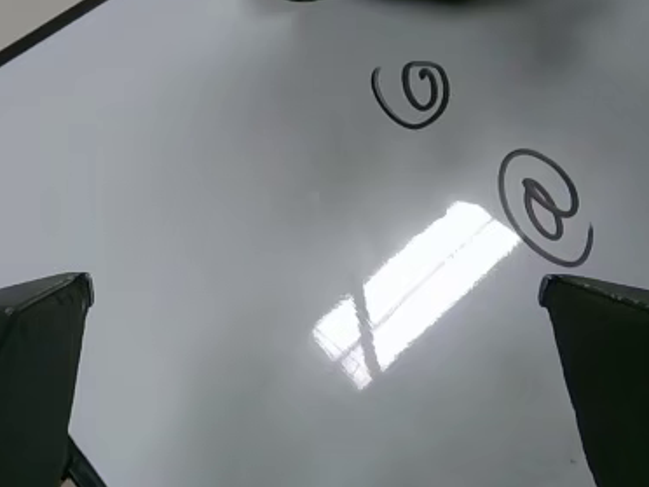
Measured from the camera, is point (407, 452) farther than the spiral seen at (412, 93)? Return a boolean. False
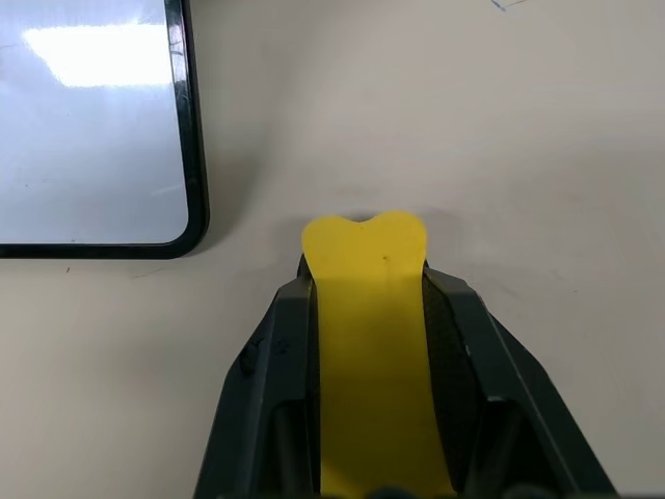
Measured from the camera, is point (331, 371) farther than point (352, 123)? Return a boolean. False
